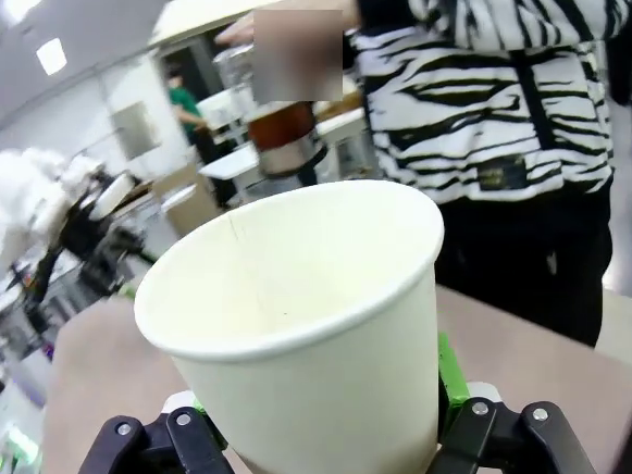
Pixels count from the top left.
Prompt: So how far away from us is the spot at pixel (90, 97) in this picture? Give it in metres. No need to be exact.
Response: Estimated at 5.34 m.

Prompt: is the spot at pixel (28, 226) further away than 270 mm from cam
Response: yes

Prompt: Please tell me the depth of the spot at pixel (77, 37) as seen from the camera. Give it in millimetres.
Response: The camera is 3451 mm from the spot at pixel (77, 37).

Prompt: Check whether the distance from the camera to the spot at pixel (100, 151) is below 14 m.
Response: yes

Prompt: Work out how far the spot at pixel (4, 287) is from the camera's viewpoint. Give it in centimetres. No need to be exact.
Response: About 209 cm from the camera.

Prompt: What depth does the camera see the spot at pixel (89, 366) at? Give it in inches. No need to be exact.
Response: 24 in, roughly.

